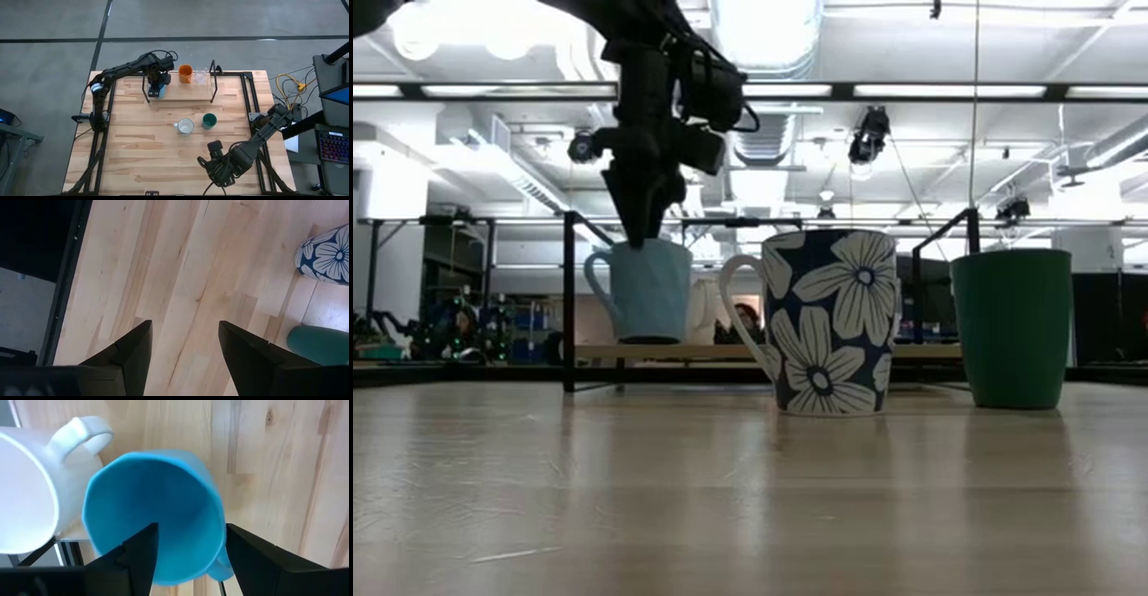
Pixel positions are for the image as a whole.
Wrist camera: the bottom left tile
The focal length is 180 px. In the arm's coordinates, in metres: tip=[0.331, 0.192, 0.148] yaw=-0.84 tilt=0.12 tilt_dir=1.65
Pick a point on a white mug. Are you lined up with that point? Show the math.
White mug: pixel (27, 503)
Where the gripper would land: (193, 486)
Gap right in the image ≈ -0.108 m
Gap up in the image ≈ 0.015 m, after correcting for the viewing angle (in raw pixels, the point is below the landing spot)
Image right, in the arm's axes = (cos(yaw), sin(yaw)) = (cos(-0.84), sin(-0.84)) = (0.667, -0.745)
Image up, in the arm's axes = (-sin(yaw), cos(yaw)) = (0.745, 0.667)
Move = gap right · image right + gap up · image up = -0.108 · (0.667, -0.745) + 0.015 · (0.745, 0.667) = (-0.061, 0.090) m
New position = tip + move = (0.331, 0.192) + (-0.061, 0.090) = (0.270, 0.282) m
Distance to move = √((-0.061)² + 0.090²) = 0.109 m
Lined up (within 0.02 m)? 0.109 ≥ 0.02, so no
